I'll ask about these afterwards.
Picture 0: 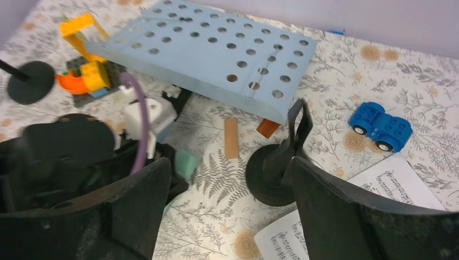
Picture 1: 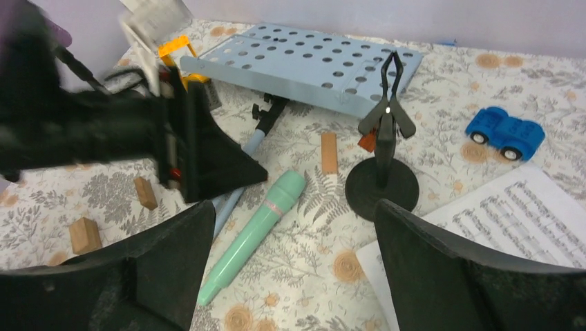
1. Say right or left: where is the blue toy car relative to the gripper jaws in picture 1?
right
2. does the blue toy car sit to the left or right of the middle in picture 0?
right
